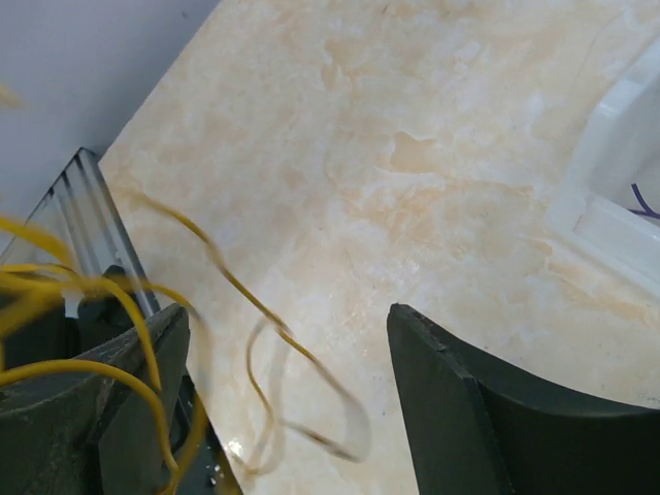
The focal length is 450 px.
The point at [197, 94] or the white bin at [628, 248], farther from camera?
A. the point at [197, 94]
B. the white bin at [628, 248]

A.

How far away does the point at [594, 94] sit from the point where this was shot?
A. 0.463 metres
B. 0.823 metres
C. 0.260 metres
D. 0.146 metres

C.

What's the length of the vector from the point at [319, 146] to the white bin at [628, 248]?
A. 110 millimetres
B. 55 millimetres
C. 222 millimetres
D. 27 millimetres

C.

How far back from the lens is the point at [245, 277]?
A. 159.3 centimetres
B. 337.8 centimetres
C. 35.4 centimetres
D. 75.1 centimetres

C.

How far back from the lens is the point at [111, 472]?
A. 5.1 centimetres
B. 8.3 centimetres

B.

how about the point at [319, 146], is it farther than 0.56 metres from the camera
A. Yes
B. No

B.

